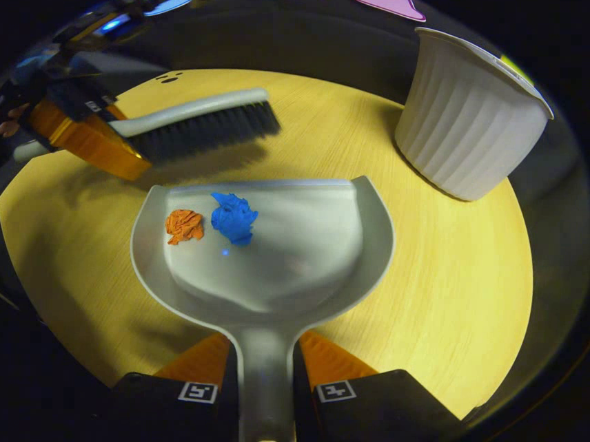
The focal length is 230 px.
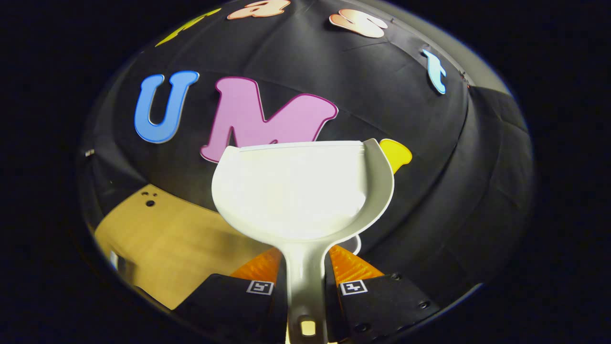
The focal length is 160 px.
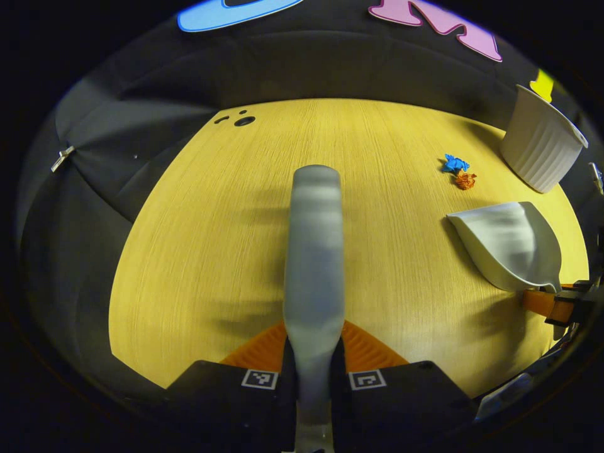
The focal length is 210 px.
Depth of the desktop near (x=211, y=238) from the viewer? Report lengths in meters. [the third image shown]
0.248
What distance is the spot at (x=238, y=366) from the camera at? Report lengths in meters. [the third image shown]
0.074
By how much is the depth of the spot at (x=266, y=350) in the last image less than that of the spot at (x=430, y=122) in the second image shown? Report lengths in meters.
0.311
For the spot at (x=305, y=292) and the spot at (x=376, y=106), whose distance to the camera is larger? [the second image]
spot at (x=376, y=106)
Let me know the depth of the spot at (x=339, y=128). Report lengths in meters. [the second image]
0.412
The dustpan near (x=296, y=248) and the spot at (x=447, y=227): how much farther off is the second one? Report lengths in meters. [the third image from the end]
0.040
